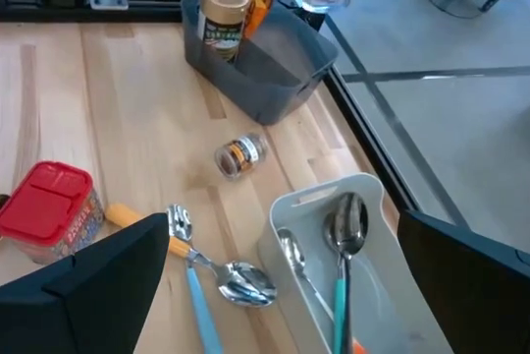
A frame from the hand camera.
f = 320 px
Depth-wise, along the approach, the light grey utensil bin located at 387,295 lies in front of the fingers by 8 in.
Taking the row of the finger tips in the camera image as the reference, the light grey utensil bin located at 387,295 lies below it.
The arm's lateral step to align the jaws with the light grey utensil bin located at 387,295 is 5 in right.
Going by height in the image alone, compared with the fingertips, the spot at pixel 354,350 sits lower.
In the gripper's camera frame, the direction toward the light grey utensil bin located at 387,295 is down.
